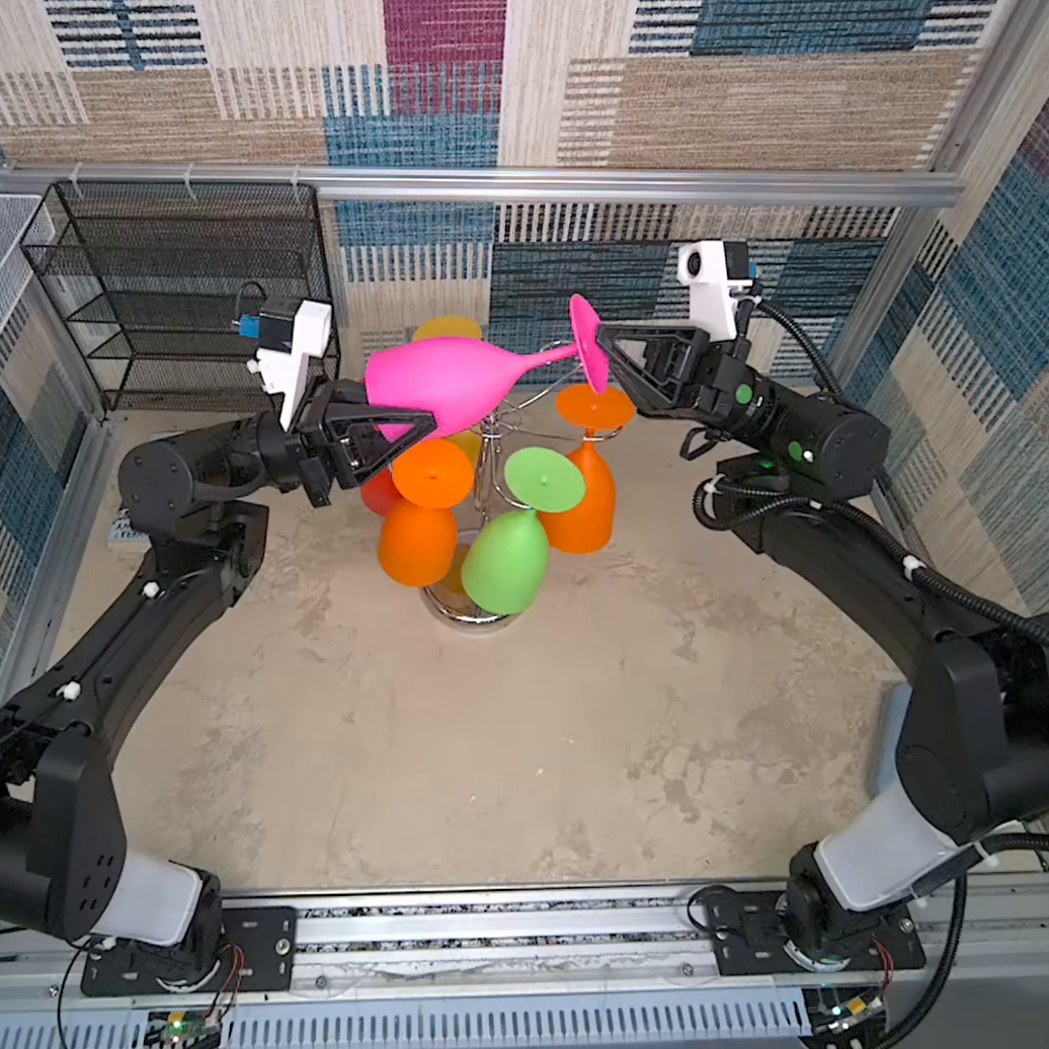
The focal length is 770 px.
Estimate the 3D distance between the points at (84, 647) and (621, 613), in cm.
68.1
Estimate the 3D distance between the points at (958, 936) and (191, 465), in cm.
82.8
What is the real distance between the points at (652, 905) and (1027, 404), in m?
0.685
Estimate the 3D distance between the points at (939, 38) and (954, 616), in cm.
73.1
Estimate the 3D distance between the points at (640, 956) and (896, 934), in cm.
25.1
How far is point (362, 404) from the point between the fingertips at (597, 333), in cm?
18.8
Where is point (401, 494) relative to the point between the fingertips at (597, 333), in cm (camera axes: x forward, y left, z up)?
8.9, 15.5, -12.7
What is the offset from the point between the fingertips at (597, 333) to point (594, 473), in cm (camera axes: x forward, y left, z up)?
20.1, -3.9, -11.0
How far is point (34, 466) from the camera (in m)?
1.095
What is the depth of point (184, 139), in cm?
93.6
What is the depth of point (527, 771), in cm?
85.7
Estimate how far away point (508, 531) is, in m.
0.750
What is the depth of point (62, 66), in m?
0.866
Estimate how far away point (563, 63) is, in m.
0.881
